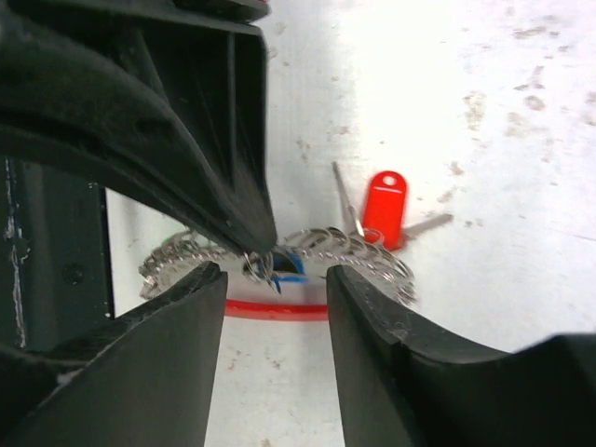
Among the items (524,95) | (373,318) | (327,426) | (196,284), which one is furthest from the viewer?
(327,426)

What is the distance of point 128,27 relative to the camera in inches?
3.22

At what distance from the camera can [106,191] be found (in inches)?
10.02

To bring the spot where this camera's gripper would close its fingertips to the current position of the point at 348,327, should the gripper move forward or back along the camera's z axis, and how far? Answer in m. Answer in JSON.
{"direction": "back", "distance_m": 0.040}

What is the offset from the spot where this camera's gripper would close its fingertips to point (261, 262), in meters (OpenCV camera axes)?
(-0.007, -0.001, 0.026)

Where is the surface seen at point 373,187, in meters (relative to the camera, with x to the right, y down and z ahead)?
(0.044, -0.021, 0.239)

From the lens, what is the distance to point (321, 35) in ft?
0.772

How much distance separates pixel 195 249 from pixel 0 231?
0.171 metres

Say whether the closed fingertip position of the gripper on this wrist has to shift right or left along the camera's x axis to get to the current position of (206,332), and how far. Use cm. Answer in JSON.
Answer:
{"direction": "left", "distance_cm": 1.9}

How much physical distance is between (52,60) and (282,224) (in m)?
0.191

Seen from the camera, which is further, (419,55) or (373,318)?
(419,55)

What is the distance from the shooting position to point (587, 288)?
23.8 cm

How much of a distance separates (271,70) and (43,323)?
22.5cm

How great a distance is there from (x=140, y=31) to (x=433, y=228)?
0.199 metres

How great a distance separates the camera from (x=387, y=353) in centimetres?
7.1

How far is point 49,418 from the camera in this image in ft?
0.148

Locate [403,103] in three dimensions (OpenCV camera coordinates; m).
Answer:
(0.061, -0.069, 0.236)

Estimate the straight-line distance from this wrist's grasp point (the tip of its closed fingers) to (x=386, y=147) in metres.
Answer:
0.125

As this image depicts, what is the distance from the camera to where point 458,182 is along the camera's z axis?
0.780 feet

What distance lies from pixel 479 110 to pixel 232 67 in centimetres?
16.8

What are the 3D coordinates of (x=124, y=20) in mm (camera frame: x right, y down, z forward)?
(-34, -40, 78)

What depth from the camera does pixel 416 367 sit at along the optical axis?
2.27 inches

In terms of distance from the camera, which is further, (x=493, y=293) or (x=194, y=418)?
(x=493, y=293)

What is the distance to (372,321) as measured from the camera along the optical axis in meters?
0.090

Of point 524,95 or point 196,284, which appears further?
point 524,95

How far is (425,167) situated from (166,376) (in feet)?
0.651

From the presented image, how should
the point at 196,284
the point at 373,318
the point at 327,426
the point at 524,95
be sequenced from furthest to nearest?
the point at 327,426 > the point at 524,95 > the point at 196,284 > the point at 373,318
